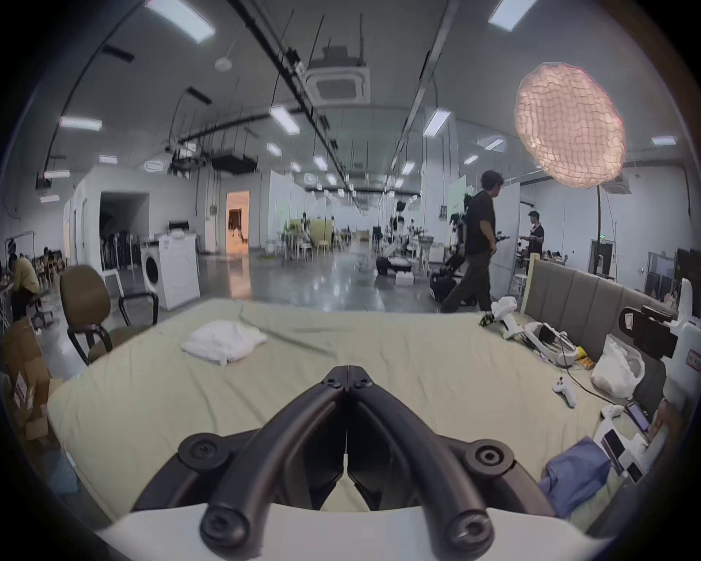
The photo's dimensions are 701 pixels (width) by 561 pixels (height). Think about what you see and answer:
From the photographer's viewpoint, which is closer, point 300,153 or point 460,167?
point 460,167

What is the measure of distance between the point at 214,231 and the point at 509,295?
8300mm

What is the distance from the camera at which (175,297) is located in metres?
1.850

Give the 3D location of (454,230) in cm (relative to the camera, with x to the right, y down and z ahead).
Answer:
(150.1, -73.6, 270.6)

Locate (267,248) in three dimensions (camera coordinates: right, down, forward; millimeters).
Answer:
(-2690, -1046, 6260)

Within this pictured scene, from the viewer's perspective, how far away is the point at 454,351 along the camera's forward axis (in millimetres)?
683

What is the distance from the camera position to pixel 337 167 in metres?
6.822

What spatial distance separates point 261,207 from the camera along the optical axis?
6.427m

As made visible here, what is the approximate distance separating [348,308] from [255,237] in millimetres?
5615

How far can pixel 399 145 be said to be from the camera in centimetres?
587.7

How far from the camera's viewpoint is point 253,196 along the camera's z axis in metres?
6.311

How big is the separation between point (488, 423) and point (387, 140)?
7680 millimetres

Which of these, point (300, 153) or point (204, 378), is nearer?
point (204, 378)

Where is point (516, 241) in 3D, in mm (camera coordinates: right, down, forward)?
(2222, -530, 2168)

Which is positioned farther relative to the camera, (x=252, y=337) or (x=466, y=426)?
(x=252, y=337)

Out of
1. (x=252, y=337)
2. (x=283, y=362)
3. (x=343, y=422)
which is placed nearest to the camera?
(x=343, y=422)

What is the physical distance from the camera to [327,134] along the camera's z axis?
6002 millimetres

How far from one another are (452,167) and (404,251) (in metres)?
3.366

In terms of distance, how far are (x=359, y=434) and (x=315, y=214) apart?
298.02 inches

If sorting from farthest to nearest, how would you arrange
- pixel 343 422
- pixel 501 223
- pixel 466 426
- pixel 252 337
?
pixel 501 223 → pixel 252 337 → pixel 466 426 → pixel 343 422

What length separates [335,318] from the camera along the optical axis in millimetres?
958

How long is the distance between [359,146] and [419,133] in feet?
7.282

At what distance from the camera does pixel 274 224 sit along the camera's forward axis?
660.9 centimetres
